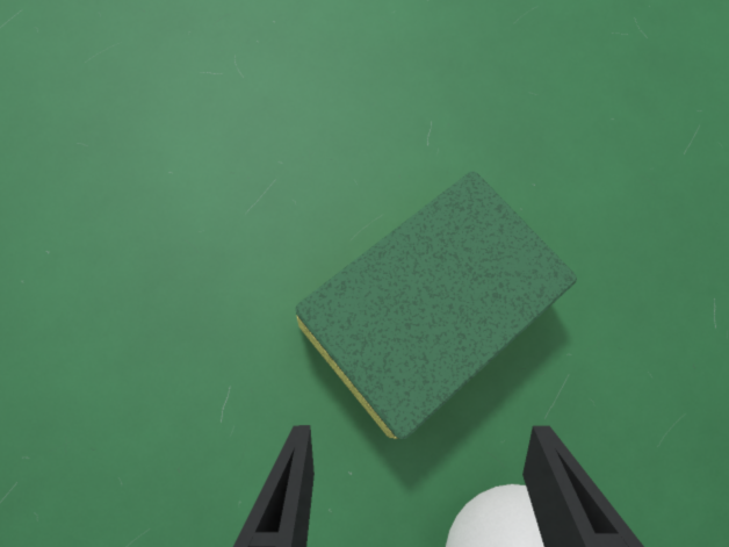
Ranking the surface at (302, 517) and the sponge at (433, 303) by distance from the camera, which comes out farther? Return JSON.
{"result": "sponge at (433, 303)"}

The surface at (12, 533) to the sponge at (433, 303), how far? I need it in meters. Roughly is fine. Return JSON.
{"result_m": 0.18}

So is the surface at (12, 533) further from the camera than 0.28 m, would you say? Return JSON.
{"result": false}

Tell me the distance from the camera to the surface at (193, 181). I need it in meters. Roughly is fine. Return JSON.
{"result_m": 0.23}

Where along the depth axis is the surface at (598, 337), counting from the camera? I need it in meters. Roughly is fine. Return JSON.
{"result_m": 0.23}

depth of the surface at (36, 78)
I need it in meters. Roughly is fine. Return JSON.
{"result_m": 0.24}

